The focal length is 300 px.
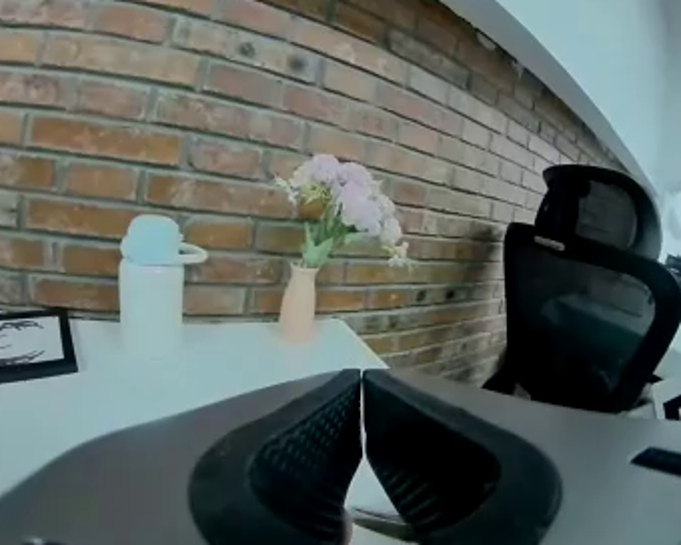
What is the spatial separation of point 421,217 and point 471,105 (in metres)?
0.298

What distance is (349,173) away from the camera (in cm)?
39.0

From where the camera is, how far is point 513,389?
81.2 cm

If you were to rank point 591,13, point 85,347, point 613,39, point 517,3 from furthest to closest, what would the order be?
point 613,39 > point 591,13 > point 517,3 > point 85,347

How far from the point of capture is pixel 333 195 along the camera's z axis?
369mm

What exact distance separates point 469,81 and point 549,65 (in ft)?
0.728

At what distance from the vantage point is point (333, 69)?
43.5 centimetres

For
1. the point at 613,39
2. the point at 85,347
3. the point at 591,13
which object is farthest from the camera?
the point at 613,39

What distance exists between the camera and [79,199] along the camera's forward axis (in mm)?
341

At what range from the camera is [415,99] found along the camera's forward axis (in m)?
0.522

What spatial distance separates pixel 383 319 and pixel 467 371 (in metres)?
0.462

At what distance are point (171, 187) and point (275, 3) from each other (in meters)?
0.329

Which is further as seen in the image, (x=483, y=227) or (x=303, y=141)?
(x=483, y=227)

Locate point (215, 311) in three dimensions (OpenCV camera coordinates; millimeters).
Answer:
(-207, 68, 489)

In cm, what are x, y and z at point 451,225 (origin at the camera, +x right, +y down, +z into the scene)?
(26.2, -10.7, 67.6)

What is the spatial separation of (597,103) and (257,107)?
0.968 metres

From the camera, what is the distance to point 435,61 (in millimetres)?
511

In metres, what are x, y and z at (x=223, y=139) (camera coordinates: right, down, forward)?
(-0.176, -0.193, 0.404)

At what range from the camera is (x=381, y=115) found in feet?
1.651

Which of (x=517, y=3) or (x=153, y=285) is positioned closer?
(x=153, y=285)

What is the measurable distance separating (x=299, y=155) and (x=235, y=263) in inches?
8.06

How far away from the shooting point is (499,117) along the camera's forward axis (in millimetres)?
646

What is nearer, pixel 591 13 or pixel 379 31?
pixel 379 31
